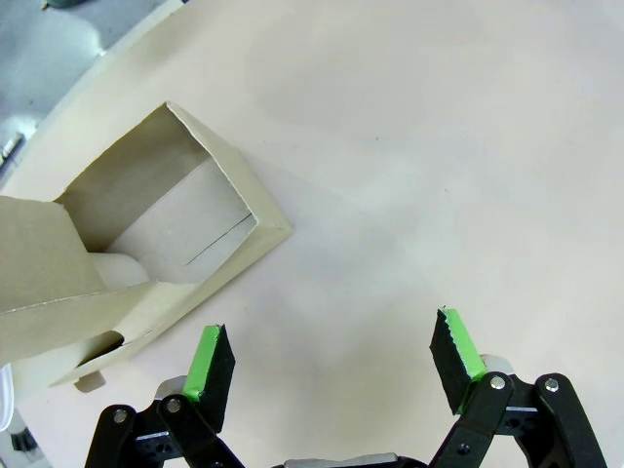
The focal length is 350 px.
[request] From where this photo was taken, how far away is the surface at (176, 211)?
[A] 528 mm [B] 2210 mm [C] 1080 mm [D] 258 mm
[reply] D
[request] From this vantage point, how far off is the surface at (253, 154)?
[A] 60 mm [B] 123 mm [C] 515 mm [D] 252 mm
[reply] D
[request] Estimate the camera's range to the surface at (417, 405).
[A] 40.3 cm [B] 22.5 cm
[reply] B
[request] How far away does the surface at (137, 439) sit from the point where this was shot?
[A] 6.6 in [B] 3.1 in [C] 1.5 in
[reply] B
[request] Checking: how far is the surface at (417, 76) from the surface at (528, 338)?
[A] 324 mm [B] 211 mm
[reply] B
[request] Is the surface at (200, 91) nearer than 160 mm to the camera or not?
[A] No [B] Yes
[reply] A
